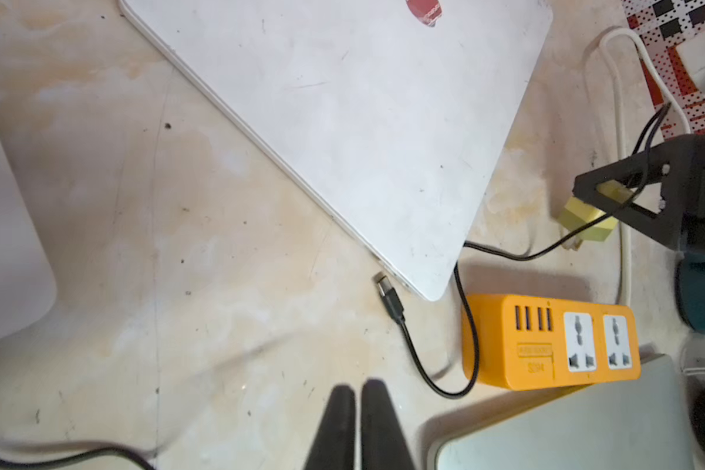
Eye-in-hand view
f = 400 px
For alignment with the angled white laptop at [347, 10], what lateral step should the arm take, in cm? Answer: From here, 0.4cm to the left.
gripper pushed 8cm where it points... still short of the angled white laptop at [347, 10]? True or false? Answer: true
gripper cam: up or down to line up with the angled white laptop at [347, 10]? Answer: It's up.
